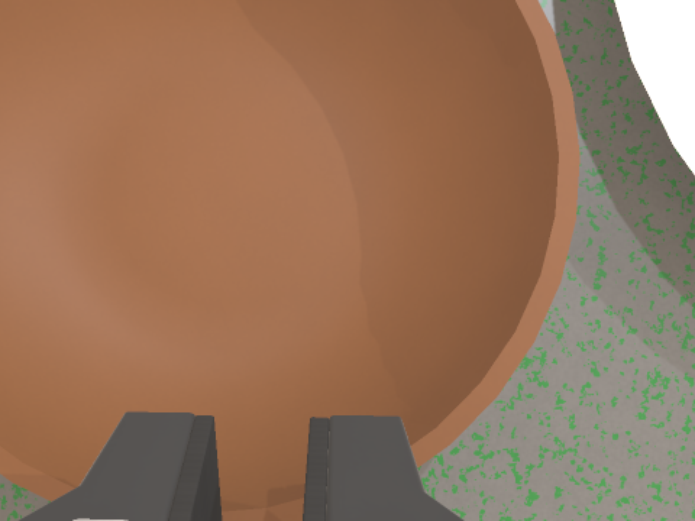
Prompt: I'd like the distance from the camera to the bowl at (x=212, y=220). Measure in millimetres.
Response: 146 millimetres

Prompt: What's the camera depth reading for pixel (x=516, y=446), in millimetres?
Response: 147 millimetres

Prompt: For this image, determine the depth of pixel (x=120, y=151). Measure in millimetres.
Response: 147 millimetres

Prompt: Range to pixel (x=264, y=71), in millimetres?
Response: 149 millimetres

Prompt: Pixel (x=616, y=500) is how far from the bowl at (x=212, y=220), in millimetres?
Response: 83 millimetres

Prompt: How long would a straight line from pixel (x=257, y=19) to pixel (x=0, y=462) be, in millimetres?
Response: 82 millimetres

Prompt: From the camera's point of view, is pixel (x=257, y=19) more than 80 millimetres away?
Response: yes

